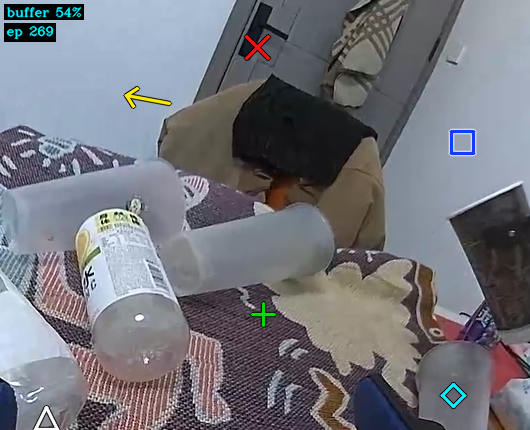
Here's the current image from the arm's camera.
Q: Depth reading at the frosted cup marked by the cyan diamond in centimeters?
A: 33.6 cm
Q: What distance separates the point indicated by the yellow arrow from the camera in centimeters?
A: 163.5 cm
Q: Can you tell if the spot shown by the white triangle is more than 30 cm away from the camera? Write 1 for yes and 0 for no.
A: 0
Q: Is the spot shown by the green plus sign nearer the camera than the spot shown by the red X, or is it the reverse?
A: the spot shown by the green plus sign
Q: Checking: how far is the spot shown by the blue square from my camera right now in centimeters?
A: 149.9 cm
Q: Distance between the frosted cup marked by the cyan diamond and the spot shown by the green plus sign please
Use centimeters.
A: 20.6 cm
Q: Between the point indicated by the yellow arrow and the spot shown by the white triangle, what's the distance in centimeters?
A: 164.2 cm
